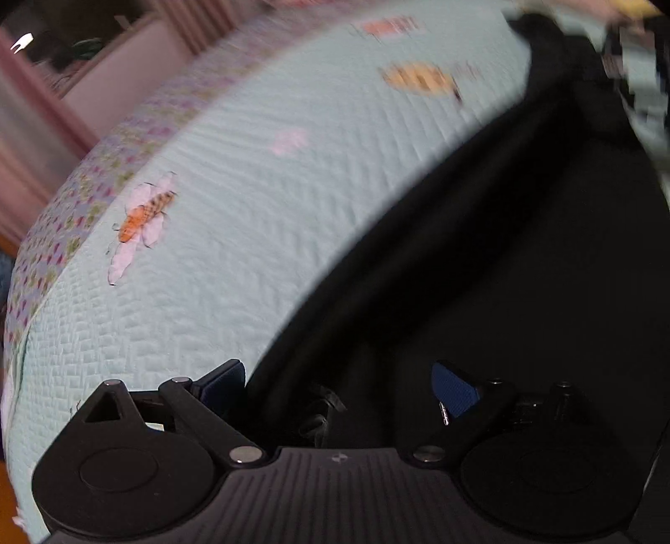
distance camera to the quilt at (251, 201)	30.5 cm
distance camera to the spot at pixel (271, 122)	38.8 cm
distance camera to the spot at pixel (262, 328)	22.4 cm
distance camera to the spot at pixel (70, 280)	44.8 cm
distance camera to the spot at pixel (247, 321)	23.2 cm
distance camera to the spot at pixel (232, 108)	49.3 cm
